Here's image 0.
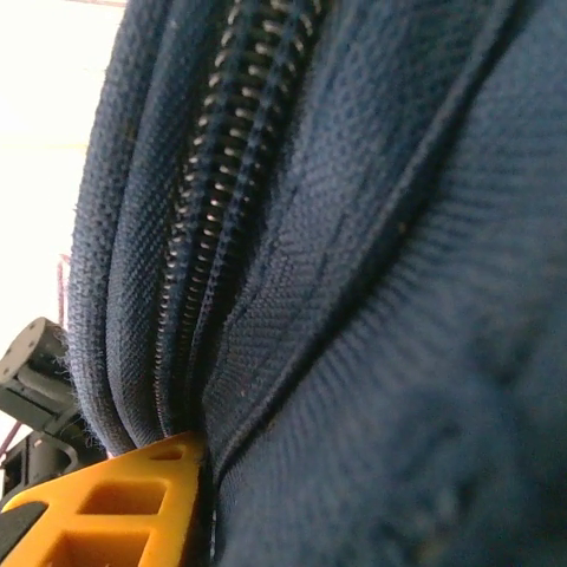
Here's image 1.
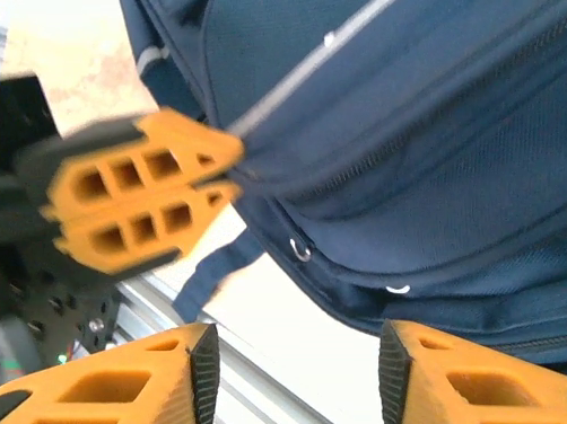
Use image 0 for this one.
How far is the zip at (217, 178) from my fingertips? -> approximately 56 mm
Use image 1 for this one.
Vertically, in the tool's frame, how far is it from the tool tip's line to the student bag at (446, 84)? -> up by 40 mm
